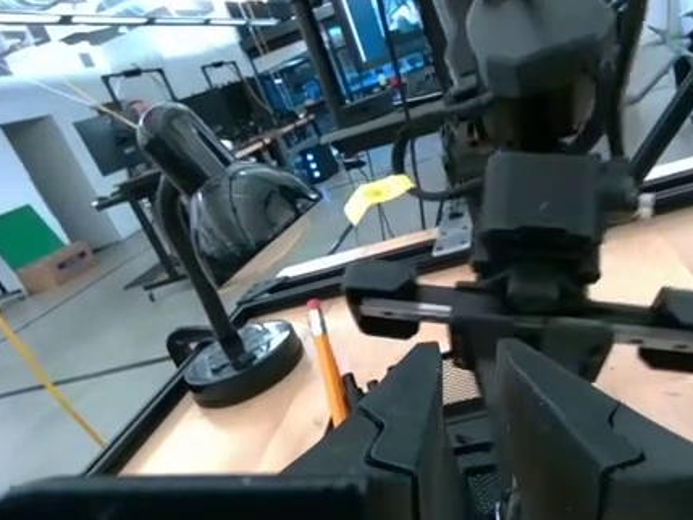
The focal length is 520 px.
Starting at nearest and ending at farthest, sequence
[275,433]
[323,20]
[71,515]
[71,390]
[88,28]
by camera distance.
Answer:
1. [71,515]
2. [275,433]
3. [323,20]
4. [71,390]
5. [88,28]

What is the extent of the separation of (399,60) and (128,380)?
2.615m

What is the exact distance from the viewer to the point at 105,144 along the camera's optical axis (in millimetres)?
3933

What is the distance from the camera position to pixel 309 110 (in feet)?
17.424

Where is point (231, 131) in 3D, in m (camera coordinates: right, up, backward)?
(-1.026, 1.172, -4.962)

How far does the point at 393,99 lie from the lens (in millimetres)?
1209

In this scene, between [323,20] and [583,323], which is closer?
[583,323]

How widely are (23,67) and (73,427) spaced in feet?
13.772

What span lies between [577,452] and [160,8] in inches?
228.91

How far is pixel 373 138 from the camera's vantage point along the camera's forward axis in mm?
1211

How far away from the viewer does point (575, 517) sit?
0.064 m

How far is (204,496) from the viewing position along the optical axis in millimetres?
37

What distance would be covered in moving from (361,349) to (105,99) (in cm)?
559.3

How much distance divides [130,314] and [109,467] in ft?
13.676

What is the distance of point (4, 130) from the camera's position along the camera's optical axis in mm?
5613

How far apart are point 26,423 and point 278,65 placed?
368.6cm

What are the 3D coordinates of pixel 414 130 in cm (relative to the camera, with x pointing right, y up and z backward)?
(14.8, 27.9, -111.8)

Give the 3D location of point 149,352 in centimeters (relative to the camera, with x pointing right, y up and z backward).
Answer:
(-120.2, -57.7, -340.4)

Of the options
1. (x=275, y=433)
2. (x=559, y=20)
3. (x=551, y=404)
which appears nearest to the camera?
(x=551, y=404)

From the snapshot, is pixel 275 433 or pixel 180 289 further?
pixel 180 289

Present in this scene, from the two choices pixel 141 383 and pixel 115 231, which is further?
pixel 115 231

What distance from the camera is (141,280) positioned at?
4.919 meters

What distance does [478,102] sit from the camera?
0.814 feet
